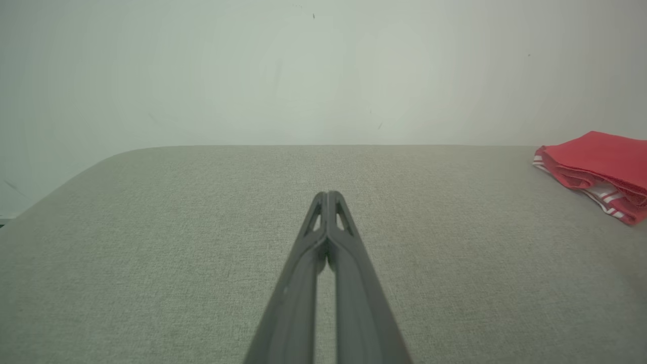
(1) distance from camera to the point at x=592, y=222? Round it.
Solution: Around 30 centimetres.
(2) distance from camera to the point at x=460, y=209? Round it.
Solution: Around 31 centimetres.
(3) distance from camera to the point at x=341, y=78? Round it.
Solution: Around 60 centimetres.
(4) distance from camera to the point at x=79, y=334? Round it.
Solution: Around 18 centimetres.
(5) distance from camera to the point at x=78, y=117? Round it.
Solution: Around 59 centimetres.
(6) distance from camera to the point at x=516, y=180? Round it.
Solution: Around 38 centimetres.
